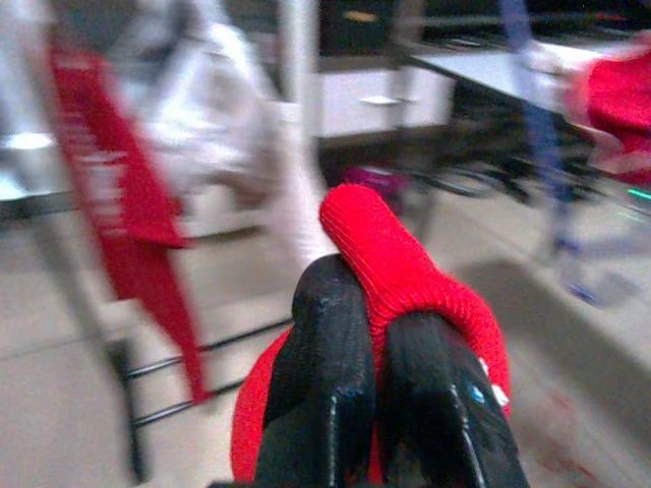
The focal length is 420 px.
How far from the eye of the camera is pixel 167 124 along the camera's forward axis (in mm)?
573

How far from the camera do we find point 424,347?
6.1cm

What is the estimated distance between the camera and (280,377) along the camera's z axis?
6.2cm

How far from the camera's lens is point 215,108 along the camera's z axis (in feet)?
1.910

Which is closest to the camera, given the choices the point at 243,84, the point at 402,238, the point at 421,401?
the point at 421,401

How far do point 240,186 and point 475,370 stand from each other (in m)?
0.619

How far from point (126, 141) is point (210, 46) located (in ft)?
0.552

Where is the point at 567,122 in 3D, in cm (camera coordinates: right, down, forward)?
(32.6, -16.8, 56.3)

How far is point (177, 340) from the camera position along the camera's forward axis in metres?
0.705

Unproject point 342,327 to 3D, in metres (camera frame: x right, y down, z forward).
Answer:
(0.002, 0.012, 0.063)

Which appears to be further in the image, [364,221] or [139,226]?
[139,226]

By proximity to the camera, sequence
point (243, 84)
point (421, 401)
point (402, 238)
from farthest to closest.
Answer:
point (243, 84)
point (402, 238)
point (421, 401)

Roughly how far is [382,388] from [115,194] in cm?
59.6

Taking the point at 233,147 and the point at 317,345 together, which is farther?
the point at 233,147

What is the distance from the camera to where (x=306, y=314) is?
2.64 inches

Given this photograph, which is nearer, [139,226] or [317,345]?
[317,345]

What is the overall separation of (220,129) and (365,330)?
1.914 feet

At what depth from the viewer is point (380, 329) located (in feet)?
0.217

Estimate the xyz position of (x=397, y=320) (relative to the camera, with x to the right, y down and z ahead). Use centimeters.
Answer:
(1.1, 1.2, 6.6)

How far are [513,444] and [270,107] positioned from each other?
544 millimetres

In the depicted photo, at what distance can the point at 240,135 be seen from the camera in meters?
0.587

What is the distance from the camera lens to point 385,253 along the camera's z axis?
0.244 feet
